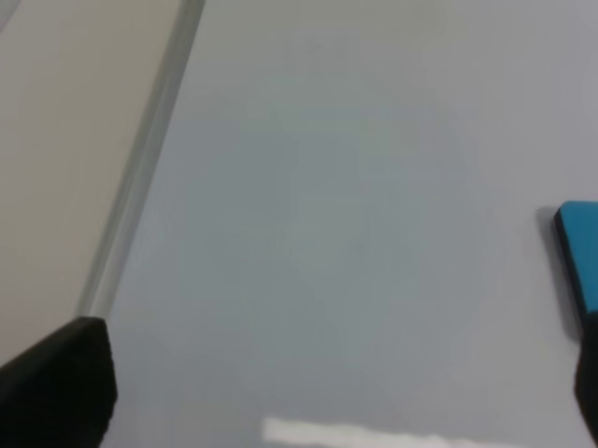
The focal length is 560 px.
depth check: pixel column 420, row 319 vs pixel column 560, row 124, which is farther pixel column 560, row 124
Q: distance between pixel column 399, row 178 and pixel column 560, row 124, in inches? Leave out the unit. 5.7
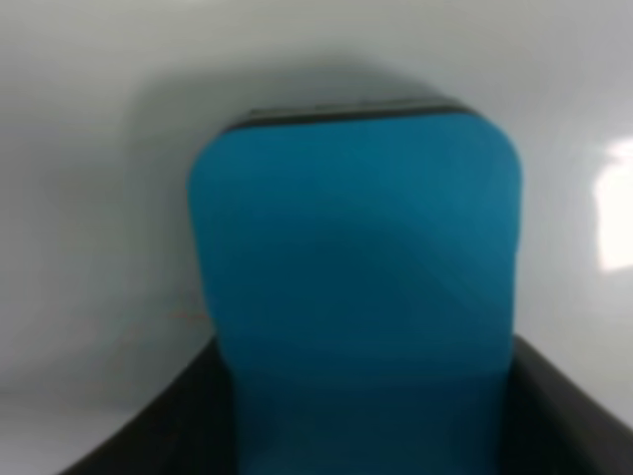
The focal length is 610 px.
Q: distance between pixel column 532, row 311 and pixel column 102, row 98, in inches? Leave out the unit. 3.8
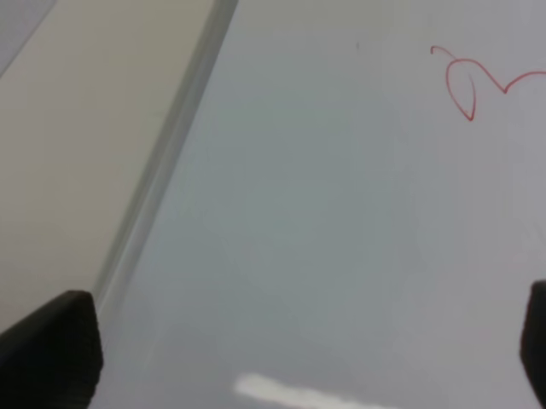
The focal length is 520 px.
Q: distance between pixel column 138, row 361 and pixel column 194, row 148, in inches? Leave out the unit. 7.0
